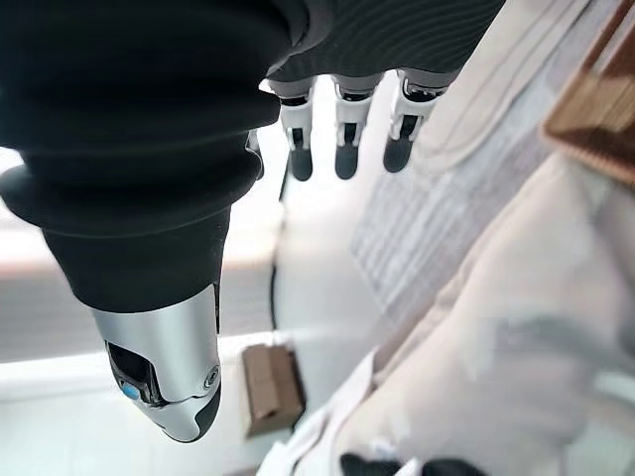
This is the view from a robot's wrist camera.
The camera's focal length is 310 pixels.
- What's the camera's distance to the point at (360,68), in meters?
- 0.107 m
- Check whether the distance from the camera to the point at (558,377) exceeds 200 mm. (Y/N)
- Y
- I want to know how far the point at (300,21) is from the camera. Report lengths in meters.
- 0.065 m
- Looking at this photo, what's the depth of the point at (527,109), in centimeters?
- 68.7 cm
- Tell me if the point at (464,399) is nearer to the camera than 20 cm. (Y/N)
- N
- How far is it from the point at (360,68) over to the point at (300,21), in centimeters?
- 4.9 cm
